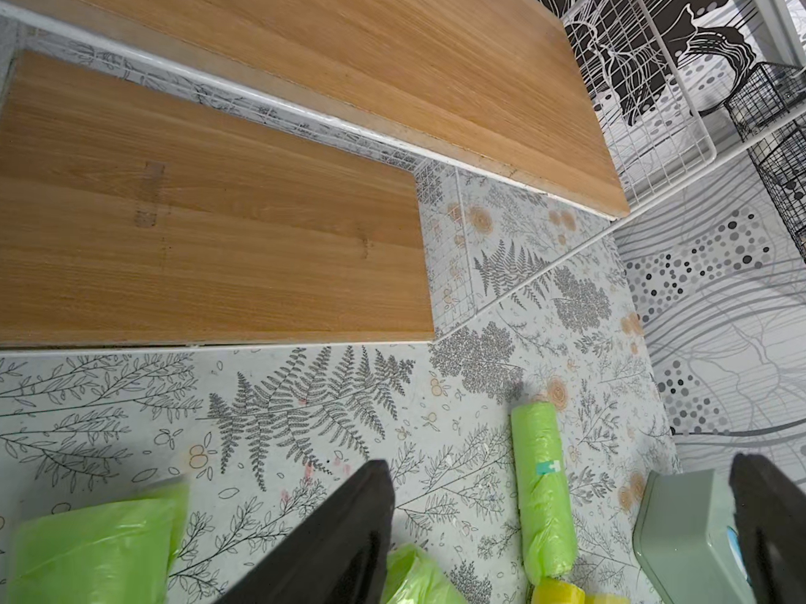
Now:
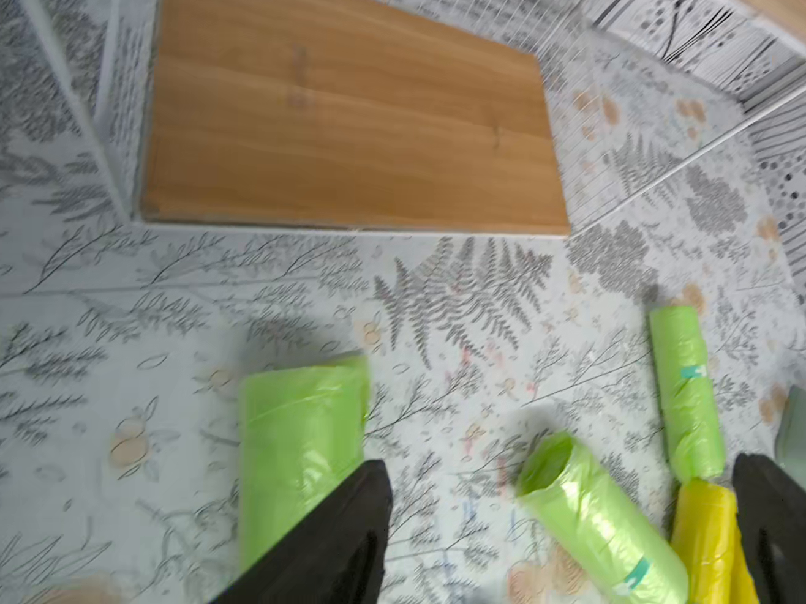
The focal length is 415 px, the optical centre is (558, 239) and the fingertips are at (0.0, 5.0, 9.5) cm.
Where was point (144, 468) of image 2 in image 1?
out of view
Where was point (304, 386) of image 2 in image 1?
[100, 526]
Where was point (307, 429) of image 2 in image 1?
[95, 576]
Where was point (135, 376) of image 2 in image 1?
out of view
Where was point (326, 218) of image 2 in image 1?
[161, 335]
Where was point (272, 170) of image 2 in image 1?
[103, 288]
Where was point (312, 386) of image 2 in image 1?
[111, 525]
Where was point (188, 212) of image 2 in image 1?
out of view
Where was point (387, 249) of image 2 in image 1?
[230, 364]
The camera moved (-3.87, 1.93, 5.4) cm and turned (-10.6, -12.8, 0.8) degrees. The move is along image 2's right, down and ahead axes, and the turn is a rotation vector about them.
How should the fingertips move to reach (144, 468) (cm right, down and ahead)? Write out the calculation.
In image 1: out of view, so can't triangulate
Depth ≈ 19.8 cm
Right of the camera ≈ -19.8 cm
Down from the camera ≈ 10.3 cm
From the fingertips = (right, down, depth) - fingertips = (-19.8, 10.3, 19.8) - (0.0, 5.0, 9.5) = (-19.8, 5.3, 10.3) cm
Between the fingers? no
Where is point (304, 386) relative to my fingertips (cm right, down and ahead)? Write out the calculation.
In image 1: (100, 526)
Lens distortion: small
Without the rotation = (100, 526) rotated by (10.6, 12.8, -0.8) degrees = (298, 392)
Disparity in x = 298 - 304 = -6 px, too small to triangulate
Depth ≈ 20.5 cm
Right of the camera ≈ -12.6 cm
Down from the camera ≈ 6.8 cm
From the fingertips = (right, down, depth) - fingertips = (-12.6, 6.8, 20.5) - (0.0, 5.0, 9.5) = (-12.6, 1.8, 11.0) cm
Between the fingers? no
